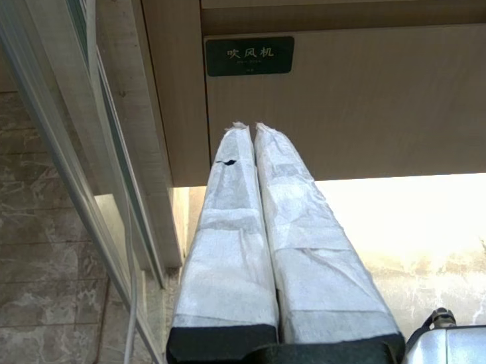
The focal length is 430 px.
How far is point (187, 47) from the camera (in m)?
0.475
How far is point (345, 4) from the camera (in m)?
0.448
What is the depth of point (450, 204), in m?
0.874
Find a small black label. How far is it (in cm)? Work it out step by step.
Location: (259, 54)
Opposite edges: (205, 58), (292, 54)
Size in pixels = sqrt((292 - 205)^2 + (58 - 54)^2) = 87 px
True size ≈ 9.9 cm
Distance = focal length * true size / size in pixels = 430 * 9.9 / 87 = 48.9 cm
